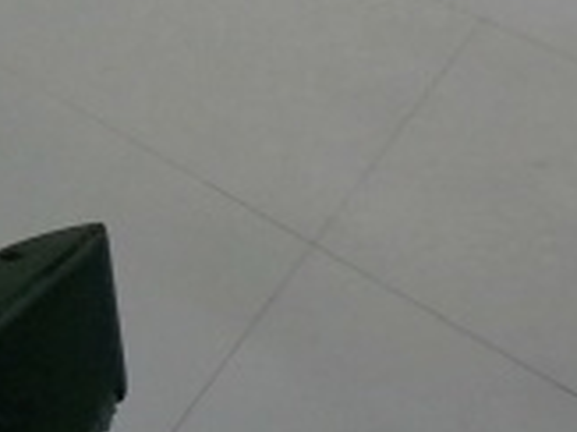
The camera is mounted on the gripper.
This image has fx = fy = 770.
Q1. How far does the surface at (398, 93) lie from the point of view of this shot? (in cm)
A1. 23.3

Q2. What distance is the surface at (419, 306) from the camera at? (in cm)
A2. 20.0

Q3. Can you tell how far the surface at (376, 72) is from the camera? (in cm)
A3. 23.8

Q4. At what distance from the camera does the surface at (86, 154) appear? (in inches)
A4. 9.7

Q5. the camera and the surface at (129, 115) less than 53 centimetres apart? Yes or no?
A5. Yes.

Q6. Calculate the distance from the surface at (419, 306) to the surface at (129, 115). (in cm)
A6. 11.1

